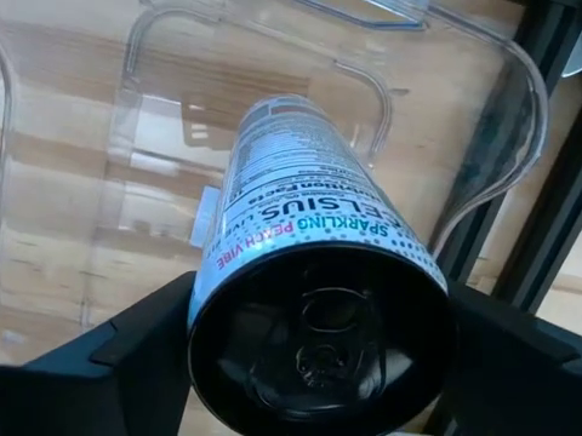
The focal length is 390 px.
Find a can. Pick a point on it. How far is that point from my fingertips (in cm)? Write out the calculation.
Where the fingertips would meet: at (314, 284), depth ~ 10.9 cm
Can: at (321, 322), depth ~ 8.1 cm
Forward = object depth - fingertip depth = 8.1 - 10.9 = -2.8 cm
Right of the fingertips ~ -0.1 cm
Down from the fingertips ~ 0.3 cm
Total distance = sqrt(forward**2 + right**2 + down**2) = sqrt((-2.8)**2 + (-0.1)**2 + 0.3**2) = 2.8 cm
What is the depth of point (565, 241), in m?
0.23
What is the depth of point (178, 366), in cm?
8.1
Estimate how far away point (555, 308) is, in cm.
26.9
